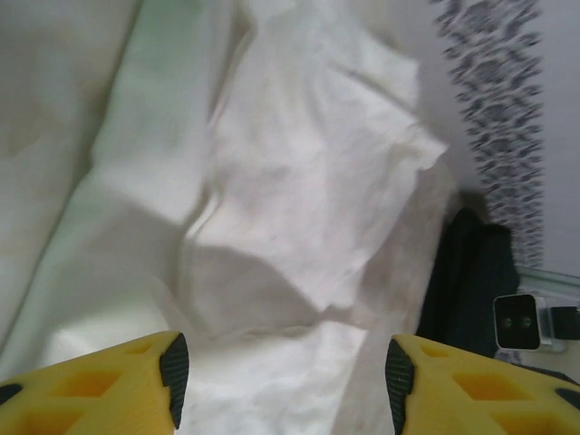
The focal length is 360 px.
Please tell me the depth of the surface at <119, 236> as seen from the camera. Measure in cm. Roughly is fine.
15 cm
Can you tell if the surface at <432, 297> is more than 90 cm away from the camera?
No
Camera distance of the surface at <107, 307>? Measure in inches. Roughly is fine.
6 in
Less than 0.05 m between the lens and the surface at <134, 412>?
No
